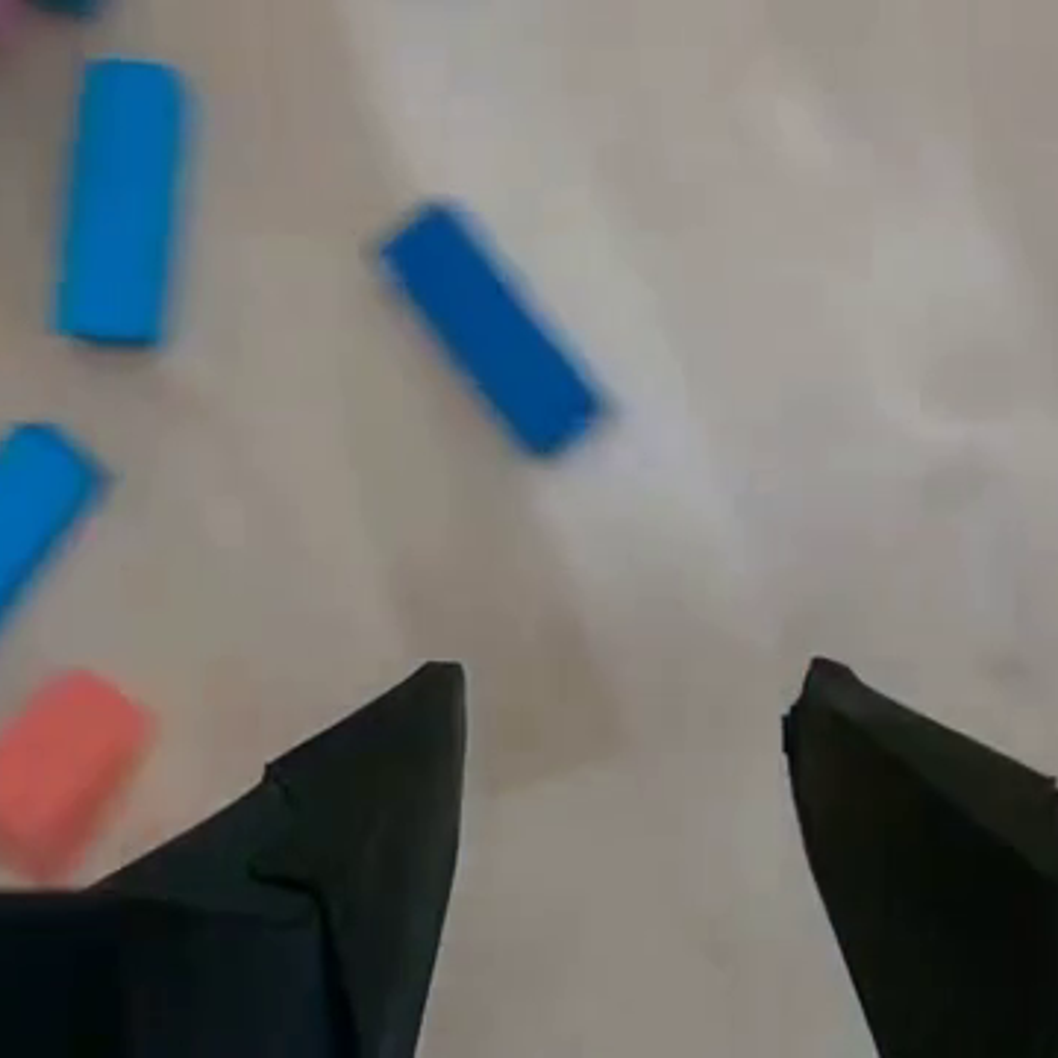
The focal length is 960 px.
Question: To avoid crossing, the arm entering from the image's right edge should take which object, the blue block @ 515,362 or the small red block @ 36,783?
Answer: The blue block

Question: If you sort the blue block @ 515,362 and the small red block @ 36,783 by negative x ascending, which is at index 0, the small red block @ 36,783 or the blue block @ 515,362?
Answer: The blue block

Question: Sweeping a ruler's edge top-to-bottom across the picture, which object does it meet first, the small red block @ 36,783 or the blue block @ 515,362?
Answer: The blue block

